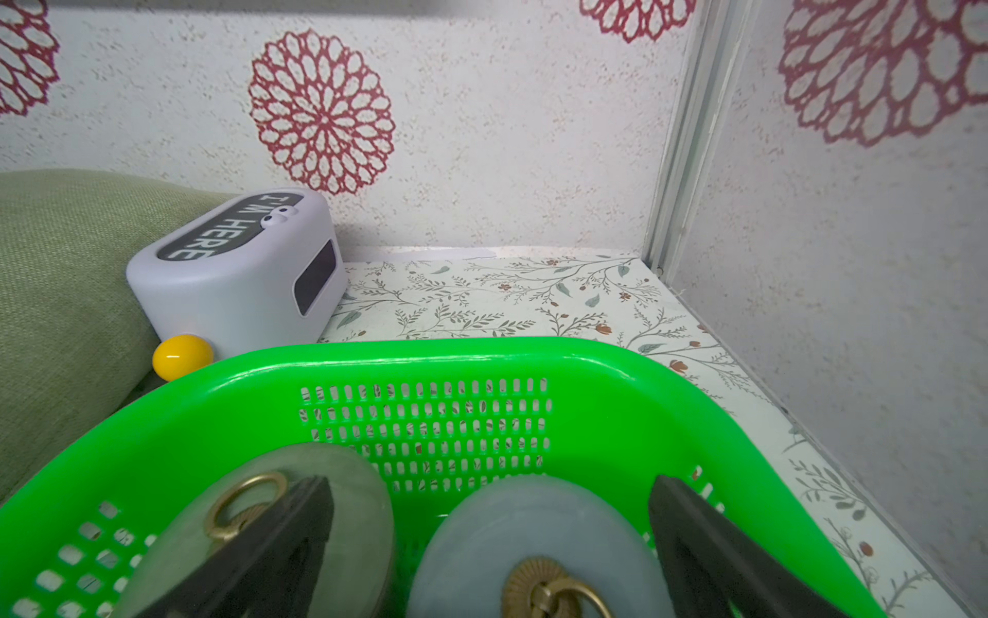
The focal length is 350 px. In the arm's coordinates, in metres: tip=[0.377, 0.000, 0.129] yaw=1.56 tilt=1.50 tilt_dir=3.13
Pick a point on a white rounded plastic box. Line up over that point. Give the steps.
White rounded plastic box: pixel (230, 289)
Spot straight below the gripper: (492, 550)
Error right in the picture ≈ -0.181 m
Error up in the picture ≈ 0.152 m
Picture right, in the arm's axes = (cos(yaw), sin(yaw)) = (cos(1.56), sin(1.56)) = (0.011, 1.000)
Picture up, in the arm's axes = (-sin(yaw), cos(yaw)) = (-1.000, 0.011)
Move = error right × picture right + error up × picture up = -0.181 × (0.011, 1.000) + 0.152 × (-1.000, 0.011) = (-0.154, -0.179) m
New position = tip + move = (0.377, 0.000) + (-0.154, -0.179) = (0.223, -0.179) m
Distance to move = √((-0.154)² + (-0.179)²) = 0.236 m
Lined up before the move (within 0.02 m)? 0.236 ≥ 0.02, so no
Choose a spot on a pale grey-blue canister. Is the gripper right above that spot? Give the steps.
Pale grey-blue canister: pixel (535, 534)
Spot straight below the gripper: (492, 550)
Error right in the picture ≈ 0.014 m
Error up in the picture ≈ 0.004 m
Picture right, in the arm's axes = (cos(yaw), sin(yaw)) = (cos(1.56), sin(1.56)) = (0.011, 1.000)
Picture up, in the arm's axes = (-sin(yaw), cos(yaw)) = (-1.000, 0.011)
Move = error right × picture right + error up × picture up = 0.014 × (0.011, 1.000) + 0.004 × (-1.000, 0.011) = (-0.004, 0.014) m
New position = tip + move = (0.377, 0.000) + (-0.004, 0.014) = (0.373, 0.014) m
Distance to move = √((-0.004)² + 0.014²) = 0.015 m
Lined up (within 0.02 m)? 0.015 < 0.02, so yes
